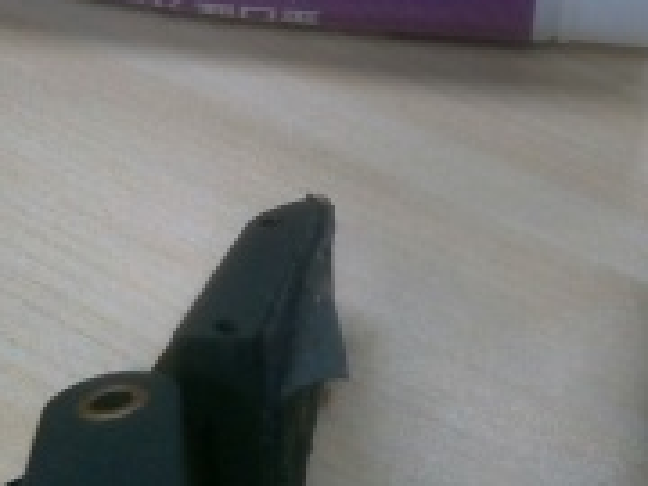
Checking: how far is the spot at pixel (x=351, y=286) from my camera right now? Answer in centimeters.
11.7 centimeters
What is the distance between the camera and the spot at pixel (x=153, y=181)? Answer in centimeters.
13.1 centimeters
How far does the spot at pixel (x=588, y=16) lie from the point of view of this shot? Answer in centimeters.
11.7 centimeters
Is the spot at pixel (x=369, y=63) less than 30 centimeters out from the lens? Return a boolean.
true
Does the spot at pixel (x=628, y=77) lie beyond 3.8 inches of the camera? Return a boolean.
true
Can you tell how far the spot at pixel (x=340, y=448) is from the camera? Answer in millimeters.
107 millimeters
